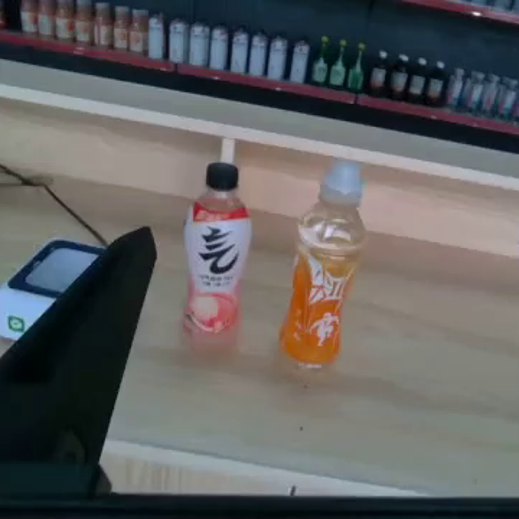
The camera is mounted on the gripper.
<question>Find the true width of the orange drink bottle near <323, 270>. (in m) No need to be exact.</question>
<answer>0.05 metres</answer>
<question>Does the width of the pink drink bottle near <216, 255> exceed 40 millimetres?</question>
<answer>yes</answer>
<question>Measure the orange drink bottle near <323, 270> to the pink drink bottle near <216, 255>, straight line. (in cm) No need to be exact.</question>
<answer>9 centimetres</answer>
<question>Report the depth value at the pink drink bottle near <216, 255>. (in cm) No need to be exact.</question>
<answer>41 centimetres</answer>
